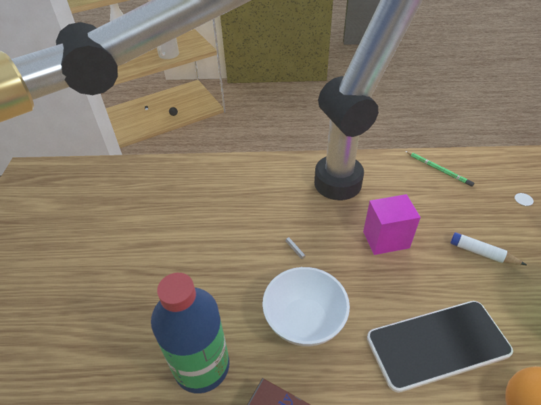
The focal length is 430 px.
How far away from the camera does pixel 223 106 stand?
1.98 m

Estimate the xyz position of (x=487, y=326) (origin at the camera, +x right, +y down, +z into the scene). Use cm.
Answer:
(24.4, 13.9, 48.6)

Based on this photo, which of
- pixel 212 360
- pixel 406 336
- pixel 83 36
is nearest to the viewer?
pixel 212 360

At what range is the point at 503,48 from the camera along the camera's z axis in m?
2.36

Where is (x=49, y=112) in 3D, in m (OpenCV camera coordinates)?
(-0.779, -0.317, 1.522)

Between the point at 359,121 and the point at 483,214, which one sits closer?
the point at 359,121

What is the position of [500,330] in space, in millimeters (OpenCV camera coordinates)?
(256, 143, 483)

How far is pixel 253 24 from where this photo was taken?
1.96 meters

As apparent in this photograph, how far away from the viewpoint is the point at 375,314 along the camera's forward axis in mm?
508

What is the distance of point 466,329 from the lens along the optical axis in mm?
484

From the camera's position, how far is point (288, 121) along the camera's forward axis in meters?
1.95

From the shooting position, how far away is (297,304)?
0.52 meters

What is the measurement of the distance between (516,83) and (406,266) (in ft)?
6.52

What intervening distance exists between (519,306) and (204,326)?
1.235 feet

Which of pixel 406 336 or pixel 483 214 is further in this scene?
pixel 483 214

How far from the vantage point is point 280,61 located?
6.851ft

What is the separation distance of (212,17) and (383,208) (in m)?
0.30

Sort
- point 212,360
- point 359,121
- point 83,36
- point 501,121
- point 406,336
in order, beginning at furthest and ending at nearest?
1. point 501,121
2. point 359,121
3. point 406,336
4. point 83,36
5. point 212,360

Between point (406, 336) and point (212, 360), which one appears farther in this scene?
point (406, 336)

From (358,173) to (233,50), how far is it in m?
1.61

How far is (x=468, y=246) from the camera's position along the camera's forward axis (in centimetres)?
55.8

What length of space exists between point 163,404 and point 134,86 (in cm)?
199.1

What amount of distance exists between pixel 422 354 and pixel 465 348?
48mm
